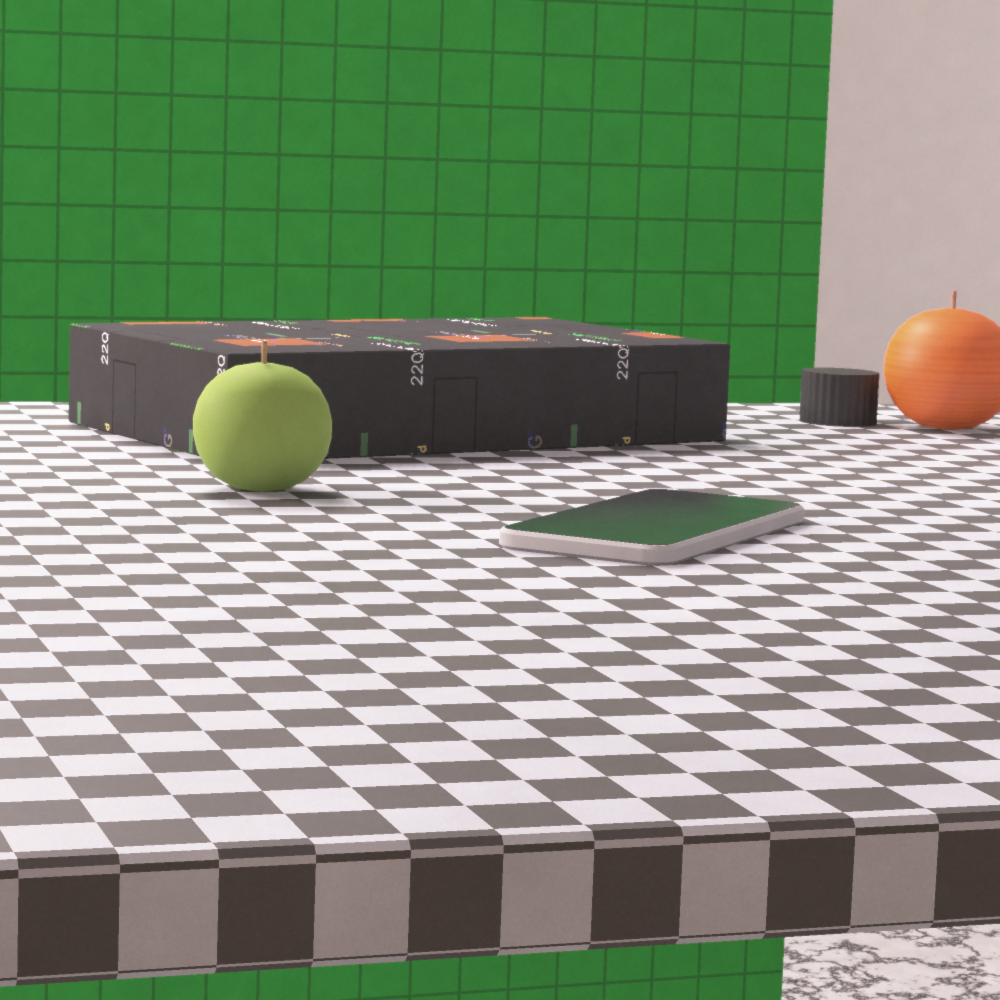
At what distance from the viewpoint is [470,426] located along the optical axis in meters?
1.426

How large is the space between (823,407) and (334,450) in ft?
1.158

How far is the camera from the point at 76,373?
148.4 cm

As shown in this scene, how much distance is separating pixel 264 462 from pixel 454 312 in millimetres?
814

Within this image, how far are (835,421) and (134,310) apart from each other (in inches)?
22.55

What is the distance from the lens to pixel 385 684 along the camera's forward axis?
852 mm

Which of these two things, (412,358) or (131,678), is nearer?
(131,678)

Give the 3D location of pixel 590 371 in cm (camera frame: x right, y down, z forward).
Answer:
(4.7, -6.7, 146.3)

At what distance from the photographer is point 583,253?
6.756 feet

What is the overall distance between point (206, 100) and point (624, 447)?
60.5 cm

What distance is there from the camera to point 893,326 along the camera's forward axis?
19.259ft

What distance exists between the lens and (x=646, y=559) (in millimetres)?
1092

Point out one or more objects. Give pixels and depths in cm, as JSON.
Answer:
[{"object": "box", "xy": [415, 381], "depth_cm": 140.4}]

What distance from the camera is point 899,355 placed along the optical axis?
1598mm

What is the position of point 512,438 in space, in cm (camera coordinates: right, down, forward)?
(0.6, -3.1, 144.2)

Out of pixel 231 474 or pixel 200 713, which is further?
pixel 231 474

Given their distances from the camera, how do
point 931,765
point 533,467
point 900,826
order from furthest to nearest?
point 533,467 → point 931,765 → point 900,826

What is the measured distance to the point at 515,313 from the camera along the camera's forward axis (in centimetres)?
204.9
